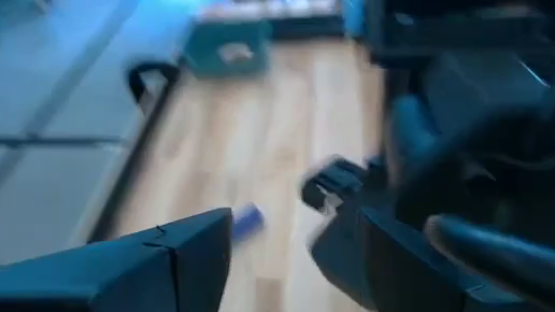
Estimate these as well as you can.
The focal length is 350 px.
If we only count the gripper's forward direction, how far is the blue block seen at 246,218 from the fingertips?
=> 26.6 centimeters
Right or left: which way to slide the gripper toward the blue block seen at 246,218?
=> left
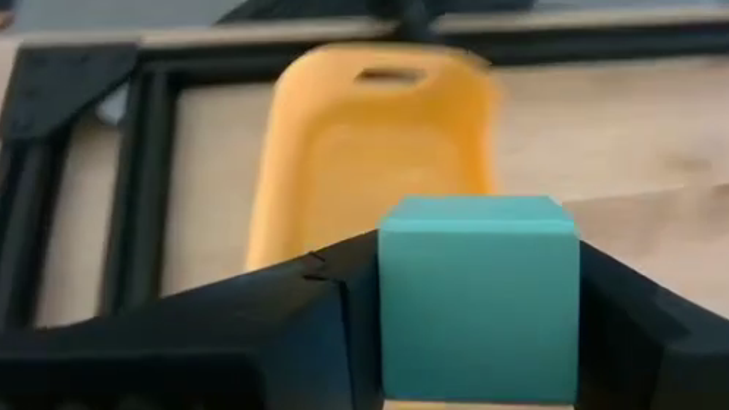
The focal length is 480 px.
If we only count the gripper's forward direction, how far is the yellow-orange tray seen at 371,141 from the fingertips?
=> 16.1 centimeters
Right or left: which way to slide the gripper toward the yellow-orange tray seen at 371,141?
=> left
